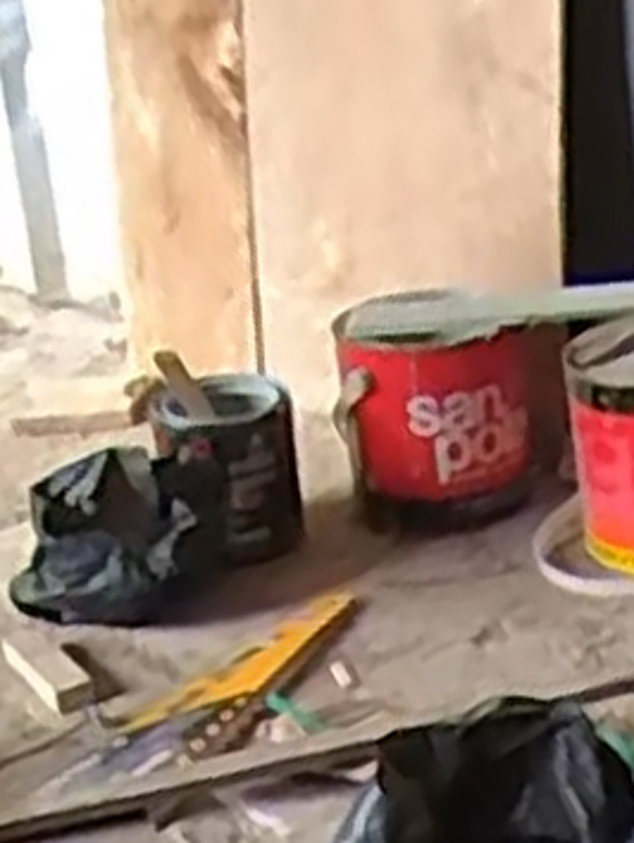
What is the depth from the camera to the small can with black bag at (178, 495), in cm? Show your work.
Edges: (29, 501), (302, 501)
Actual size across the line of sight: about 20.9 cm
Size in pixels = 302 - 29 = 273 px
Focal length: about 1730 px
Depth = focal length * actual size / size in pixels = 1730 * 20.9 / 273 = 132.4 cm
